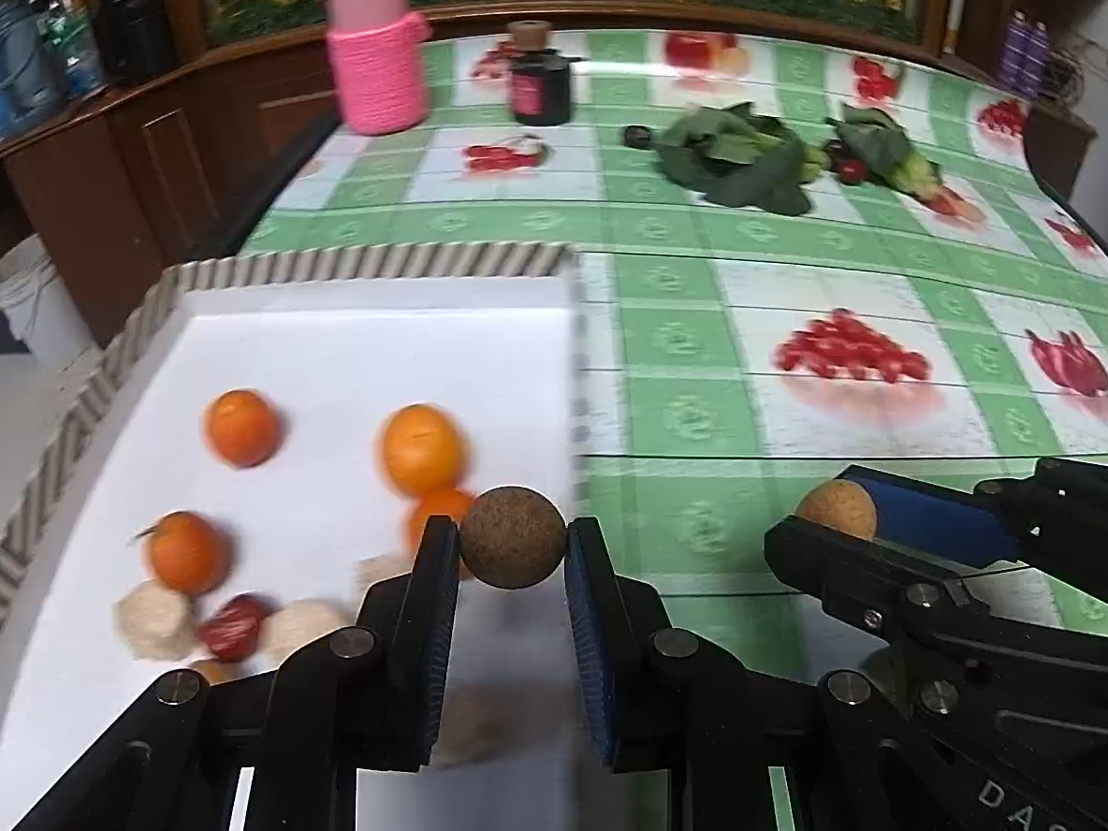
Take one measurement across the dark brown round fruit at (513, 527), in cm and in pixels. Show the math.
True span ≈ 2.2 cm
Edges: (513, 486), (513, 590)
Apparent span = 590 - 486 = 104 px
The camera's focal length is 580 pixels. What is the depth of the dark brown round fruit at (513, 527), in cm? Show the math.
Distance = focal length · true span / apparent span = 580 · 2.2 / 104 = 12.3 cm
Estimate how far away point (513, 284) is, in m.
0.270
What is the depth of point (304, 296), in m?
0.284
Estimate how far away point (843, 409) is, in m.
0.233
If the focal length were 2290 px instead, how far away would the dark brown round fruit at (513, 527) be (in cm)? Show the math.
Distance = focal length · true span / apparent span = 2290 · 2.2 / 104 = 48.4 cm
